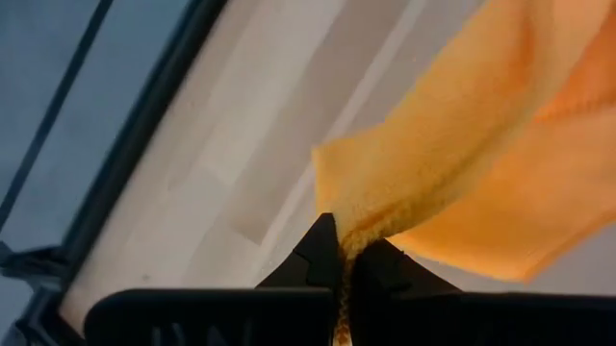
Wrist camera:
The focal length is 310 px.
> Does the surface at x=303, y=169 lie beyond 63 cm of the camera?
no
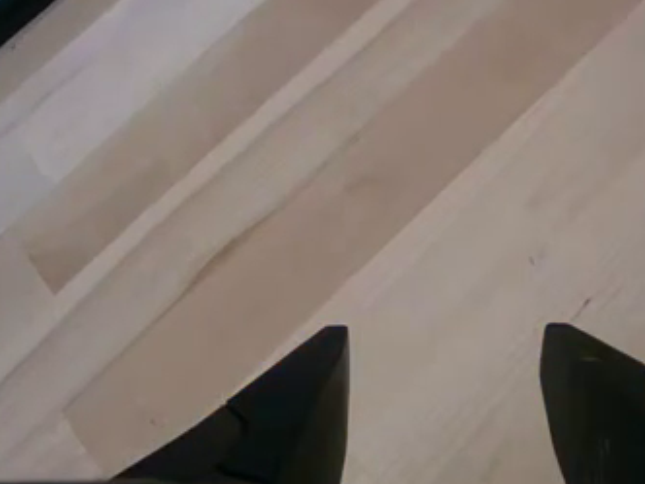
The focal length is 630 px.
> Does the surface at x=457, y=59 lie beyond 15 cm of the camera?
yes
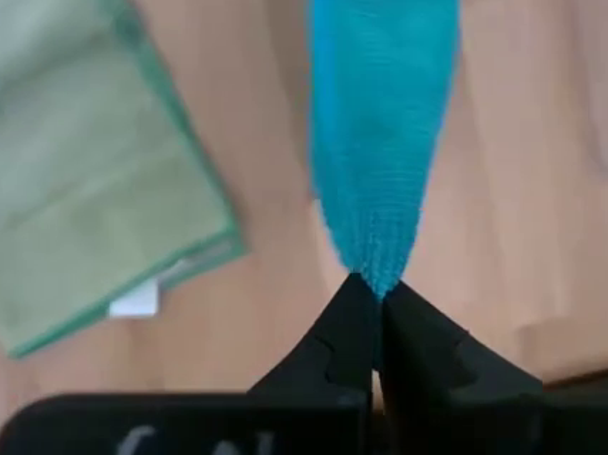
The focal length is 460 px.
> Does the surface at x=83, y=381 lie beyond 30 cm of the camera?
yes
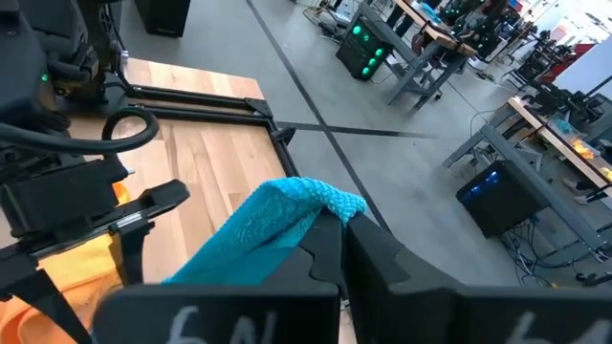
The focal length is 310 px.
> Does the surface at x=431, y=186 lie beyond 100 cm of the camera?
yes
